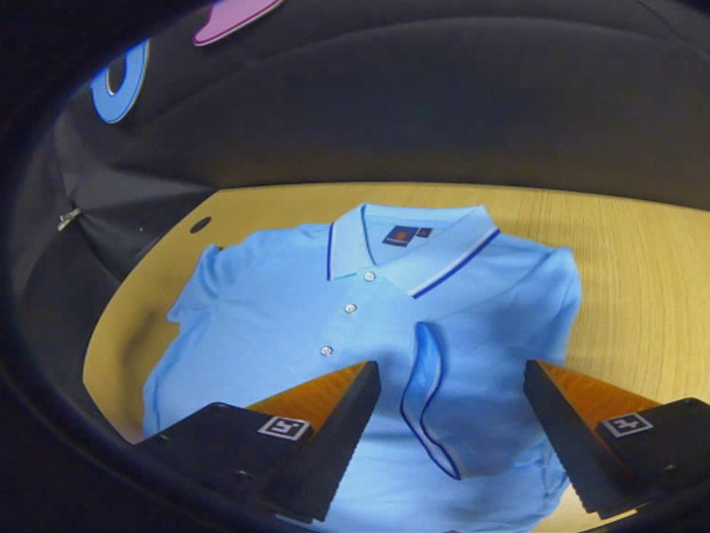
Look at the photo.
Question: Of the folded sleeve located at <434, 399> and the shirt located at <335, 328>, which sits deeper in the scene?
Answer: The shirt

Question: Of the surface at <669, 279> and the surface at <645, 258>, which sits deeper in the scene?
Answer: The surface at <645, 258>

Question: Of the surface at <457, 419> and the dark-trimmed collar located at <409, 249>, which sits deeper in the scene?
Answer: The dark-trimmed collar located at <409, 249>

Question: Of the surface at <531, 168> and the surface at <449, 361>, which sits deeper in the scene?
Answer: The surface at <531, 168>

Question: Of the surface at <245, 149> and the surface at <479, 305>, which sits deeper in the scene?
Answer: The surface at <245, 149>

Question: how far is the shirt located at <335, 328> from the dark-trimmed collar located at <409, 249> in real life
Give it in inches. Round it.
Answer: 4 inches

